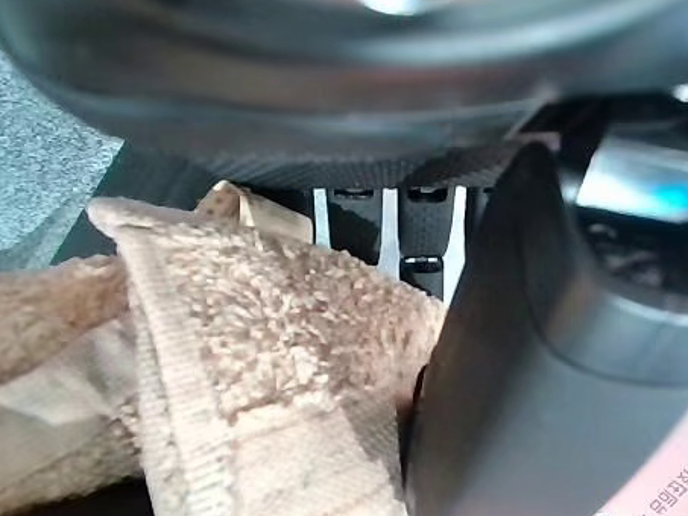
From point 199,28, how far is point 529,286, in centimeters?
Around 4.7 centimeters.
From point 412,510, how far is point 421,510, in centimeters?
Around 0.3 centimeters.
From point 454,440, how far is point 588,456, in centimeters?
Around 2.0 centimeters.
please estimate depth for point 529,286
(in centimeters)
Around 5.5 centimeters.
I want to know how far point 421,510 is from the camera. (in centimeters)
Around 8.0 centimeters.
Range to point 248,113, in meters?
Around 0.058 meters.
